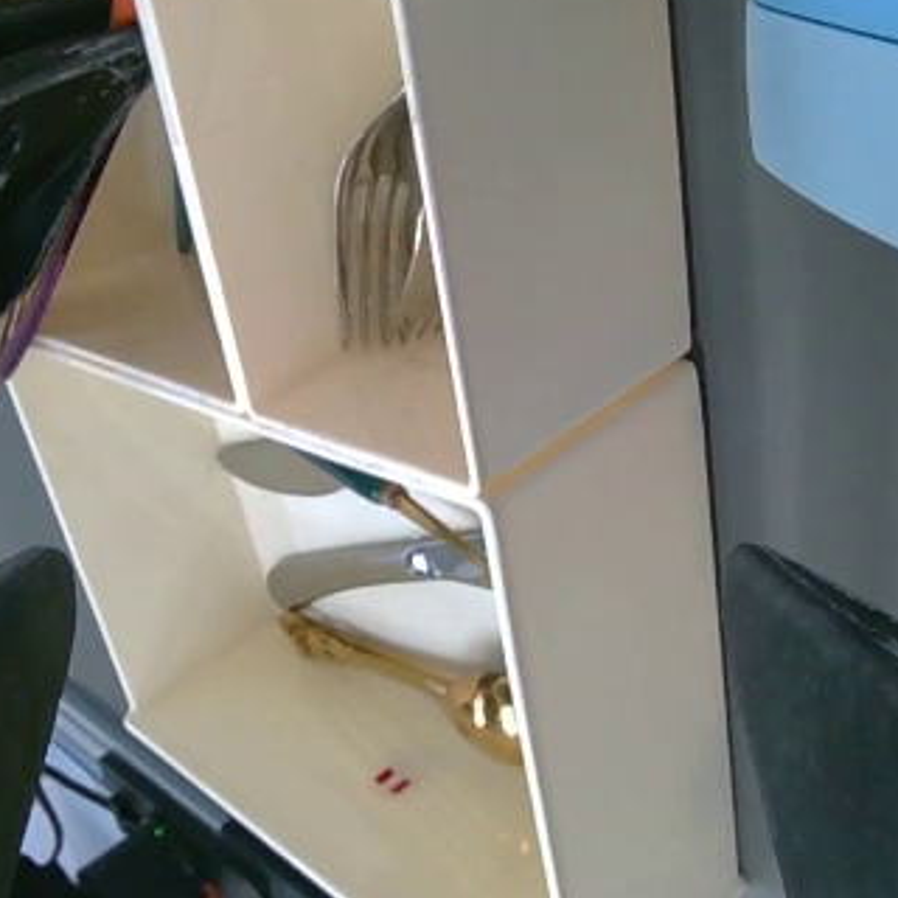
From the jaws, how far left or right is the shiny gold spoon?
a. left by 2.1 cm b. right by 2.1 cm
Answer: b
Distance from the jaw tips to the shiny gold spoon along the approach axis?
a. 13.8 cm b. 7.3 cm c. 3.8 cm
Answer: b
